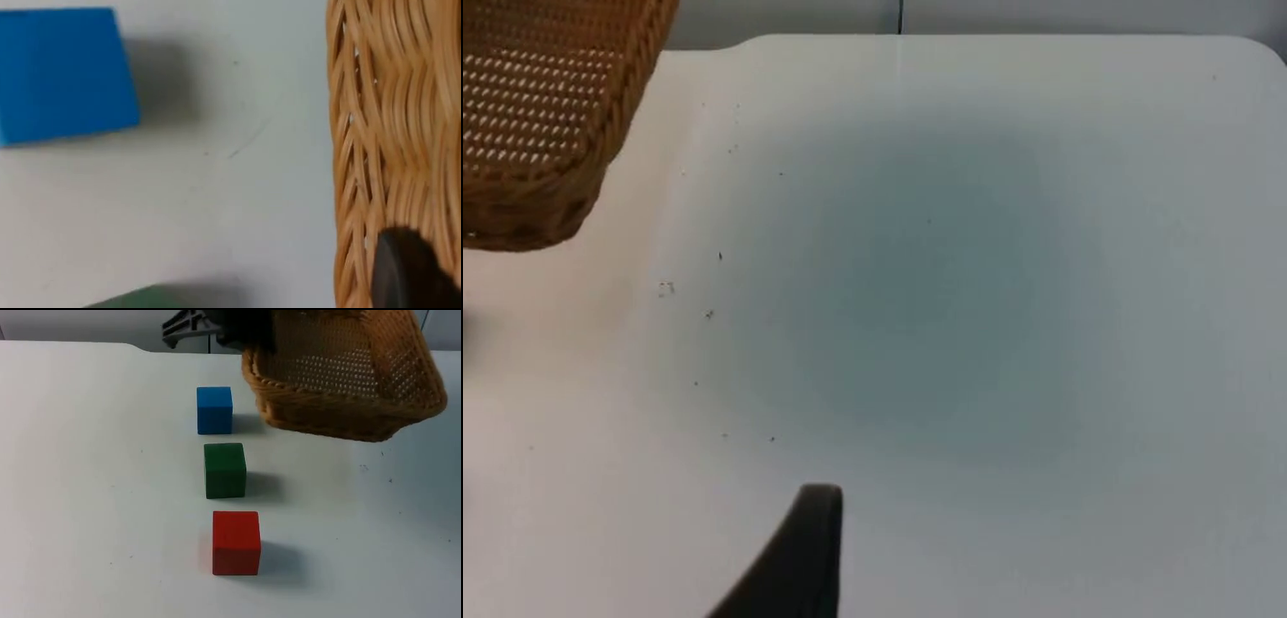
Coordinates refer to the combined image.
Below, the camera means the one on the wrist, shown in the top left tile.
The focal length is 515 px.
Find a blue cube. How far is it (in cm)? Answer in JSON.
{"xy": [53, 76], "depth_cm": 19.6}
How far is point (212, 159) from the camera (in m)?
0.28
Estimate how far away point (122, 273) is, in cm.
25.2
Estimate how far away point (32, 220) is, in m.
0.23
